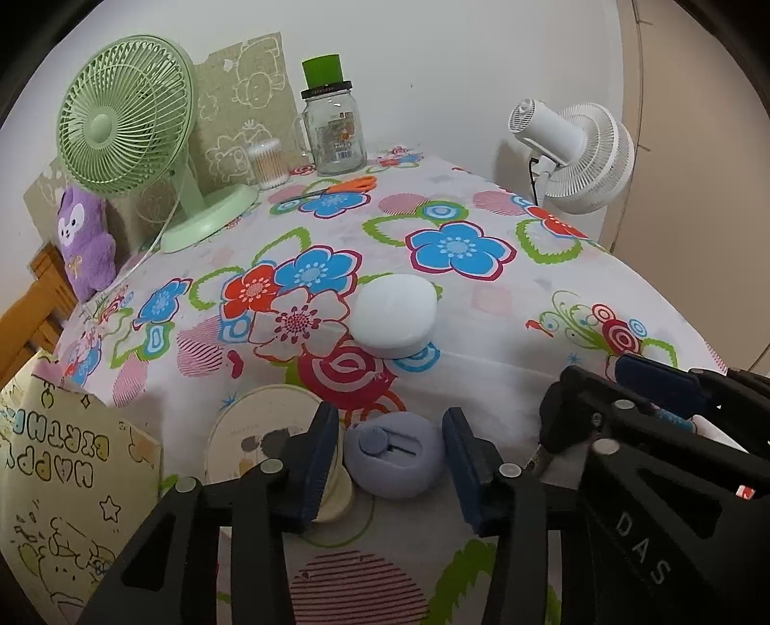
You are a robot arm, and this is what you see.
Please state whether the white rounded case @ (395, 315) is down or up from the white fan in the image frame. Down
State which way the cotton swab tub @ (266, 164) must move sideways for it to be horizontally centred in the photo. Right
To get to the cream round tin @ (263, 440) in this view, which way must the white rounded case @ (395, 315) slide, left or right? Left
